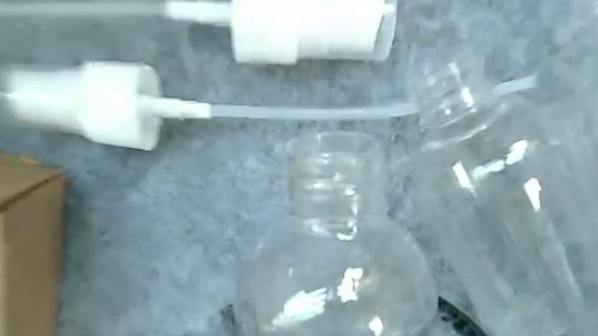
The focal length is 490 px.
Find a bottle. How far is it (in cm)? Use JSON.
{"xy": [336, 308], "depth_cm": 10.8}
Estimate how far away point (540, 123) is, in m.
0.145
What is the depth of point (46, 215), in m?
0.153
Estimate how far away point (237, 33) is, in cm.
12.2
